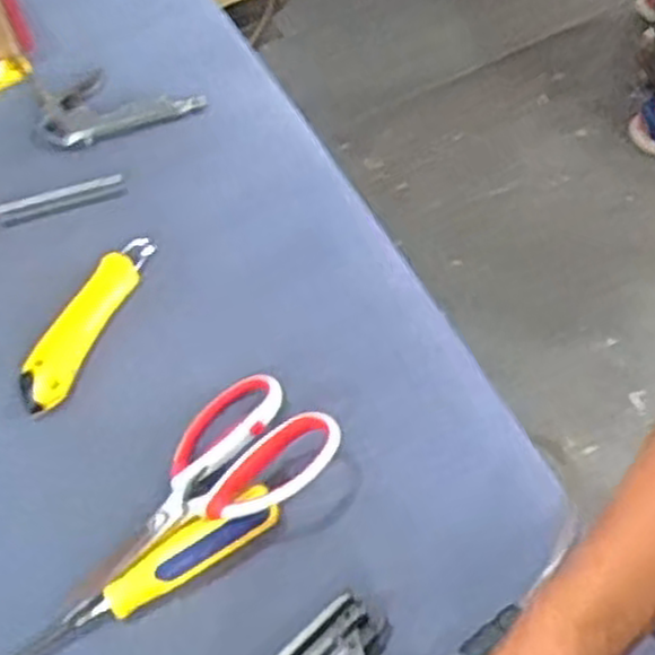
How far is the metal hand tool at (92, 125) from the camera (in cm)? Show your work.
Opposite edges: (39, 113), (207, 100)
True size parallel to the image plane ≈ 14.4 cm
Size in the image = √((207 − 39)² + (113 − 100)²) = 169 px
Focal length ≈ 900 px
Distance from the camera = focal length × true size ÷ size in the image = 900 × 14.4 ÷ 169 = 76.7 cm
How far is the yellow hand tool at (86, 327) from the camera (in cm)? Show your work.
Opposite edges: (141, 237), (30, 414)
True size parallel to the image plane ≈ 15.1 cm
Size in the image = √((141 − 30)² + (414 − 237)²) = 209 px
Distance from the camera = focal length × true size ÷ size in the image = 900 × 15.1 ÷ 209 = 65.0 cm
